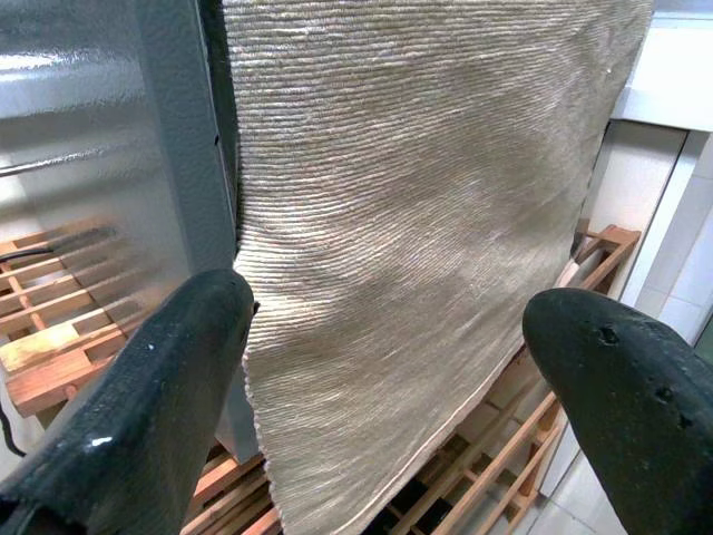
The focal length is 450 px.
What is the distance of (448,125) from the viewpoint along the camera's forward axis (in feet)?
0.52

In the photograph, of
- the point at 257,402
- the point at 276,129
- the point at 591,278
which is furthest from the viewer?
the point at 591,278

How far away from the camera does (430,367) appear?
0.26 m

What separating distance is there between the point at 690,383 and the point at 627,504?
1.00 inches

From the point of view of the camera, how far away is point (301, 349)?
163 mm

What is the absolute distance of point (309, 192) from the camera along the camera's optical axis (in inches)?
5.24

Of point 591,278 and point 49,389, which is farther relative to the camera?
point 591,278

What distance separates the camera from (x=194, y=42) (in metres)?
0.12

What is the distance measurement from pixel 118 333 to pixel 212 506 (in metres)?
0.15

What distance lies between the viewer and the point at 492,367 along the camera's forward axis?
33.6 centimetres

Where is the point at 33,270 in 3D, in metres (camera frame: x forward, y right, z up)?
(0.440, -0.320, -0.009)

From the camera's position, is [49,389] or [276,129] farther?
[49,389]

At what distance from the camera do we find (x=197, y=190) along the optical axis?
152 mm

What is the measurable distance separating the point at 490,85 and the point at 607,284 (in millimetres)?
452

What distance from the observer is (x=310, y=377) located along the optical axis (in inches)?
6.96

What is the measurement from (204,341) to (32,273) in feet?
1.54

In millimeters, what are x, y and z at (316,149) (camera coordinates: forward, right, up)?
(127, -11, 32)

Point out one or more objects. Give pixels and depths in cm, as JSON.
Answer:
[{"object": "cloth", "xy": [423, 200], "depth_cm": 17.4}]
